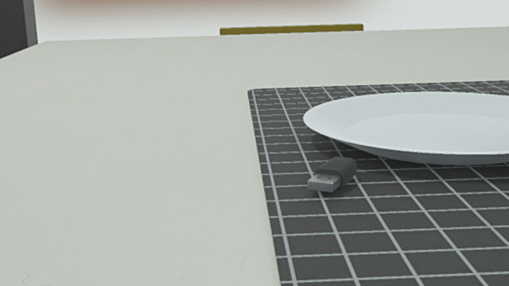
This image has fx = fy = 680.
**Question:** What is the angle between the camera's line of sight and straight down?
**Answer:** Roughly 76 degrees.

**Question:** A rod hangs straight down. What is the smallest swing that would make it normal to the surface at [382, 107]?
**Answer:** Roughly 26 degrees.

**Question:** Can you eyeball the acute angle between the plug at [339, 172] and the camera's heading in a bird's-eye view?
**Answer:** Roughly 26 degrees.

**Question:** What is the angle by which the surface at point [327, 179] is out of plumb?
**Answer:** Roughly 88 degrees.

